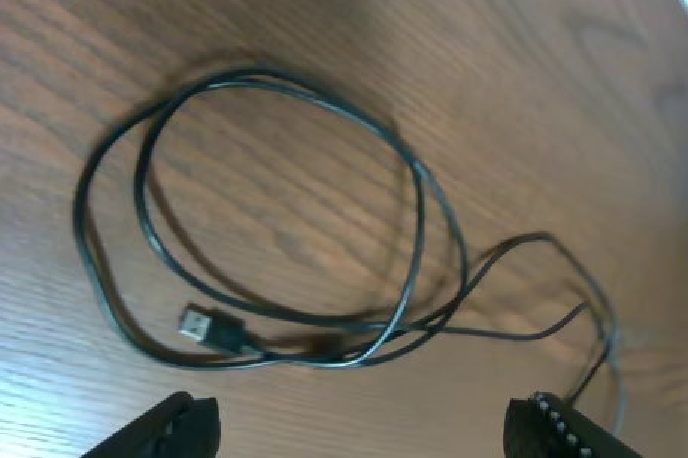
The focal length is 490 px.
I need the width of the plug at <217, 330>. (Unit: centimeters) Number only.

1.9

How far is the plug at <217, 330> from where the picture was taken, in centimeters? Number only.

24.7

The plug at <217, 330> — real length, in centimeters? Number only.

3.8

